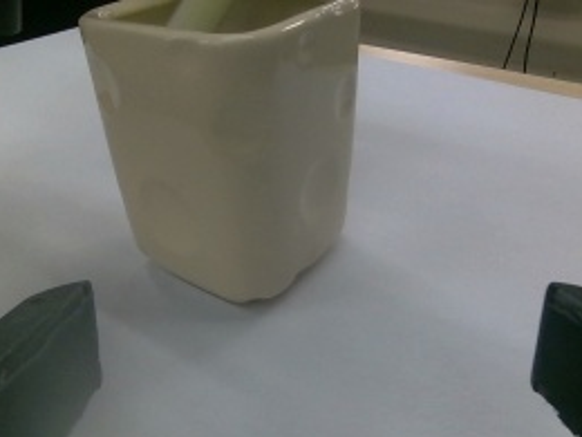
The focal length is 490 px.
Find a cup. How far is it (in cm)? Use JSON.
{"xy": [231, 140], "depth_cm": 15.1}
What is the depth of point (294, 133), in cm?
16.3
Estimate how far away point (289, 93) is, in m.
0.15
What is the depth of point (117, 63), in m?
0.16
